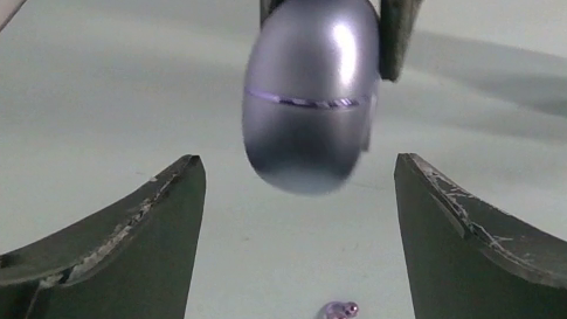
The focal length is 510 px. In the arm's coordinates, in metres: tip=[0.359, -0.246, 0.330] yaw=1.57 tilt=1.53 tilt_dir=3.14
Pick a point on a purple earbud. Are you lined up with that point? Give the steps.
Purple earbud: pixel (339, 311)
Going straight down, the gripper lands at: (298, 165)
Gap right in the picture ≈ 0.045 m
Gap up in the picture ≈ 0.045 m, ignoring height (the point only appears below the landing spot because of the viewpoint)
Picture right, in the arm's axes = (cos(yaw), sin(yaw)) = (cos(1.57), sin(1.57)) = (0.001, 1.000)
Picture up, in the arm's axes = (-sin(yaw), cos(yaw)) = (-1.000, 0.001)
Move = gap right × picture right + gap up × picture up = 0.045 × (0.001, 1.000) + 0.045 × (-1.000, 0.001) = (-0.045, 0.045) m
New position = tip + move = (0.359, -0.246) + (-0.045, 0.045) = (0.314, -0.201) m
Distance to move = √((-0.045)² + 0.045²) = 0.064 m
Lined up (within 0.02 m)? 0.064 ≥ 0.02, so no
